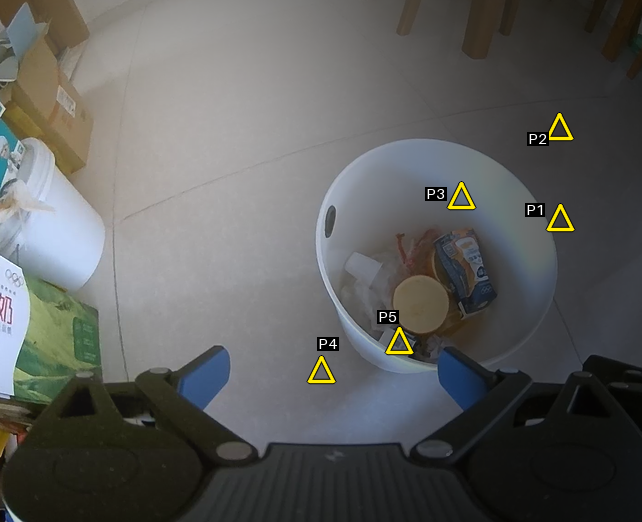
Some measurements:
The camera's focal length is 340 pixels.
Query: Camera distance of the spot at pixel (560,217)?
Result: 54.7 cm
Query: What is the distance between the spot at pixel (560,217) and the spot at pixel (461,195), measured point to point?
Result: 35.3 cm
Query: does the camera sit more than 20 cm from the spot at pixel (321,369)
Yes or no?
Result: Yes
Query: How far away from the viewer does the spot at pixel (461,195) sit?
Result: 37.0 cm
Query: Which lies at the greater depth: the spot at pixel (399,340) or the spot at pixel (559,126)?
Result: The spot at pixel (559,126)
